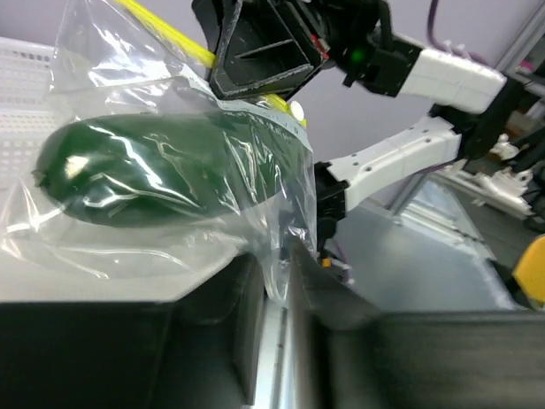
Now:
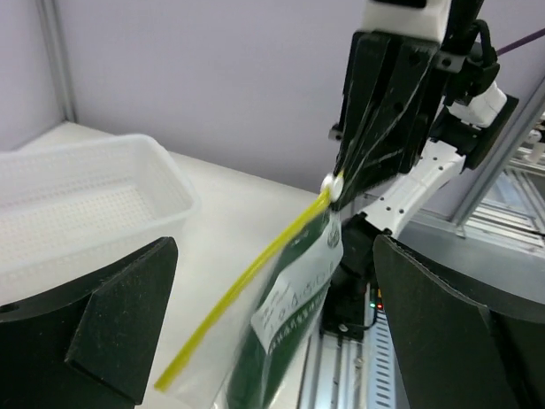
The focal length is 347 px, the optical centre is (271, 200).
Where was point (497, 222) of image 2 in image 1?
[426, 218]
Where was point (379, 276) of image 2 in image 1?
on the gripper
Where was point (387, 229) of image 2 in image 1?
[344, 181]
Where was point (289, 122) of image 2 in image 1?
hidden
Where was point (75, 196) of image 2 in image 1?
out of view
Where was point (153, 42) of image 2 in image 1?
out of view
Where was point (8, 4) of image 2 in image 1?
out of view
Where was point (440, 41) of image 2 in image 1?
out of view
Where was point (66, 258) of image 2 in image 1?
out of view
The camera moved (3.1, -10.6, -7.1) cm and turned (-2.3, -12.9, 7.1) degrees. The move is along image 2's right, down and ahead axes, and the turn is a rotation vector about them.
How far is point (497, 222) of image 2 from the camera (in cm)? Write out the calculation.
In image 1: (426, 218)
Lens distortion: small
With the camera's turn undone = (426, 218) rotated by (2.3, 12.9, -7.1) degrees = (532, 178)
Parallax in y = 178 - 222 = -44 px
Pixels from centre = 178 - 200 = -22 px
Depth = (focal length * move down - pixels from centre * move ahead) / parallax = (347 * (-10.6) - (-22) * (-7.1)) / (-44) = (-3678.2 - 156.2) / (-44) = -3834.4 / (-44) = 87.1 cm
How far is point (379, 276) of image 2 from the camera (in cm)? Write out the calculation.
In image 1: it moves with the camera, so can't triangulate
Depth by eye: about 14.2 cm
